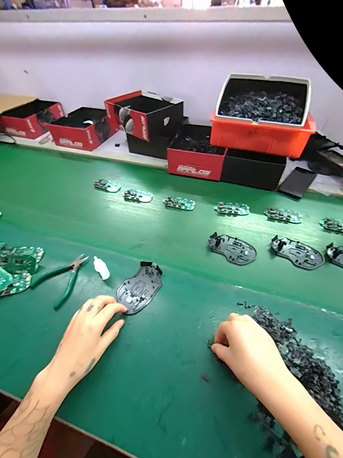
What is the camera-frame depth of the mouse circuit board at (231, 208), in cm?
60.8
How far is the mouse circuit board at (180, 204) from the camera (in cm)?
62.9
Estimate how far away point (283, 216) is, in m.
0.577
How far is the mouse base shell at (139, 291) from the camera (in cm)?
44.3
